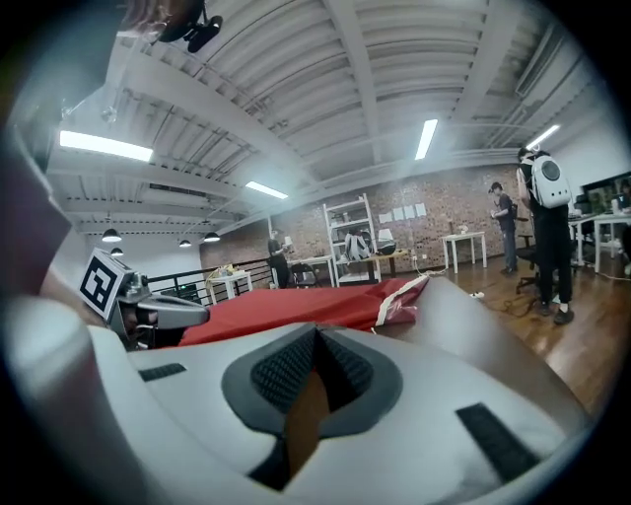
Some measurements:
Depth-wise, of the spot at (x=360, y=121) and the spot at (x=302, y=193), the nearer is the spot at (x=360, y=121).
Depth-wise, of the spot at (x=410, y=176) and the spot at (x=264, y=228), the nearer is the spot at (x=410, y=176).
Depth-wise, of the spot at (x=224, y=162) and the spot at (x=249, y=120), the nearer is the spot at (x=249, y=120).
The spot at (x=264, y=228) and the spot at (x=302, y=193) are 5.9 feet apart.
